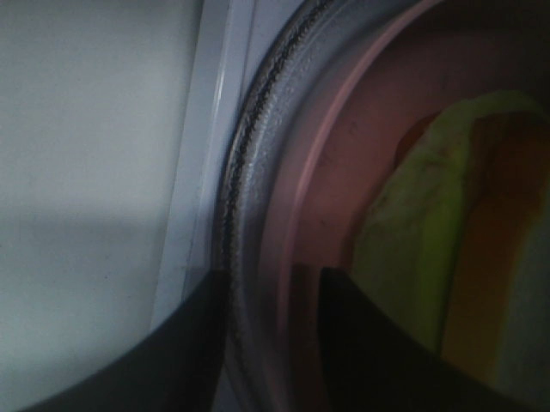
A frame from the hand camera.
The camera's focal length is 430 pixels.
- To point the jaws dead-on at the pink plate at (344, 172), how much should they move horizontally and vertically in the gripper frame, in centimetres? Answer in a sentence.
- The end effector points straight at the pink plate at (344, 172) after shifting 2.5 centimetres right and 2.4 centimetres up.
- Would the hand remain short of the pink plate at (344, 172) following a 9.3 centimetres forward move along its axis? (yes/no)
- No
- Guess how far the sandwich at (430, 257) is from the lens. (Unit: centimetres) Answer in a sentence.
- The sandwich at (430, 257) has a depth from the camera of 15.3 centimetres.
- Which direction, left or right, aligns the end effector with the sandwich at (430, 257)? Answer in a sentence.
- Relative to the gripper, the sandwich at (430, 257) is on the right.
